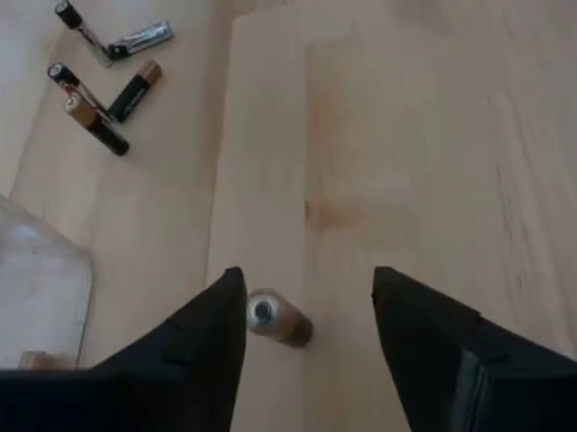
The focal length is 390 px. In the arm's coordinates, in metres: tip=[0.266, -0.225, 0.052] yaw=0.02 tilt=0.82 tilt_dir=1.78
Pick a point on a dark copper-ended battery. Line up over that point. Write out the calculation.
Dark copper-ended battery: at (275, 318)
Spot straight below the gripper: (321, 323)
Error right in the image ≈ -0.009 m
Error up in the image ≈ -0.007 m
Image right, in the arm's axes = (cos(yaw), sin(yaw)) = (cos(0.02), sin(0.02)) = (1.000, 0.020)
Image up, in the arm's axes = (-sin(yaw), cos(yaw)) = (-0.020, 1.000)
Move = error right × image right + error up × image up = -0.009 × (1.000, 0.020) + (-0.007) × (-0.020, 1.000) = (-0.009, -0.007) m
Target = tip + move = (0.266, -0.225) + (-0.009, -0.007) = (0.257, -0.232) m
Length of the move = √((-0.009)² + (-0.007)²) = 0.011 m
Lined up to begin with (within 0.02 m)? 0.011 < 0.02, so yes
